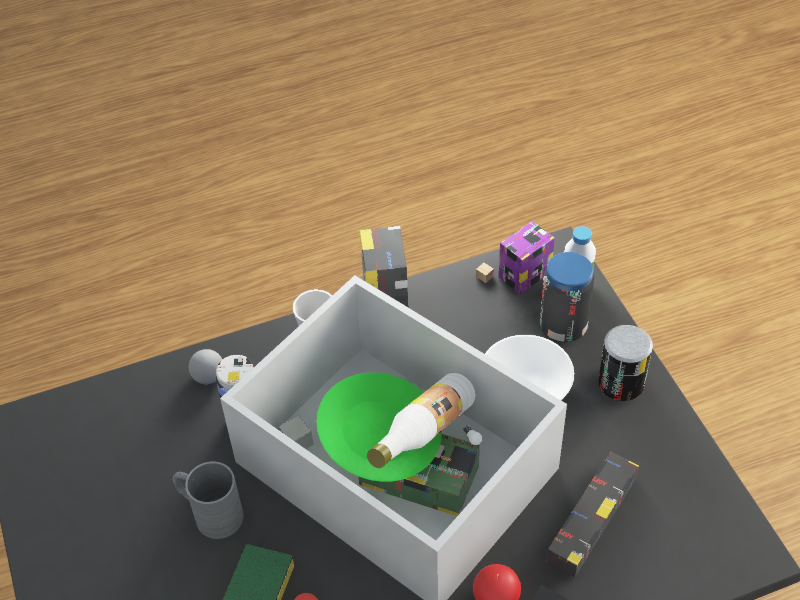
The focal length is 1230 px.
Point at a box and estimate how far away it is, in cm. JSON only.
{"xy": [525, 257], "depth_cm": 205.2}
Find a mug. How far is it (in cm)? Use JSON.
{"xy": [210, 489], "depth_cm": 184.6}
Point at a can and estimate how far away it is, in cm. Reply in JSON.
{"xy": [625, 362], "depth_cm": 188.5}
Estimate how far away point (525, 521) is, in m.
1.832
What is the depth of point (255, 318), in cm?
301.4
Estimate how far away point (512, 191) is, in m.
3.270
